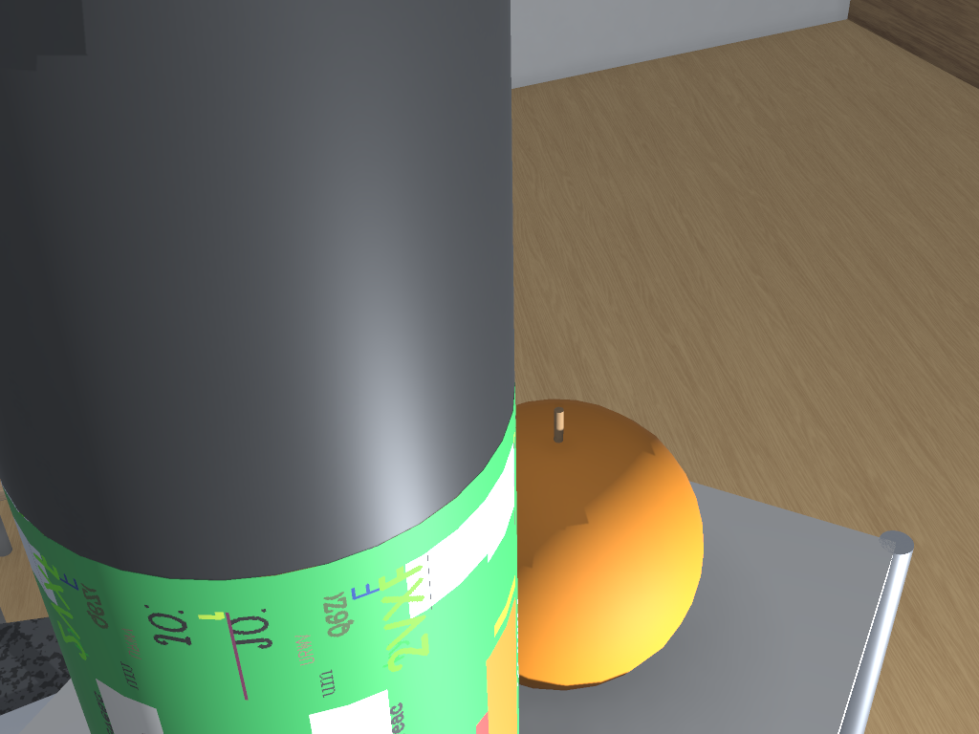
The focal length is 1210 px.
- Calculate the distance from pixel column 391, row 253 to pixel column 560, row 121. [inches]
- around 130.3 inches
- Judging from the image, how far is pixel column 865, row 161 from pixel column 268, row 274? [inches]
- around 126.8 inches
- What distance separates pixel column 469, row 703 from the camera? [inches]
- around 8.6 inches
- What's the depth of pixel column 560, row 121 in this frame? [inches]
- around 133.3 inches
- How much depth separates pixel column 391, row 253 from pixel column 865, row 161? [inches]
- around 118.3 inches
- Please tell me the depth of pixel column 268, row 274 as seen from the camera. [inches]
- around 5.7 inches
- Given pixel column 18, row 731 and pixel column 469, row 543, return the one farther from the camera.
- pixel column 18, row 731
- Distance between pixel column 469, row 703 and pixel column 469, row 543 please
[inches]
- around 1.5 inches
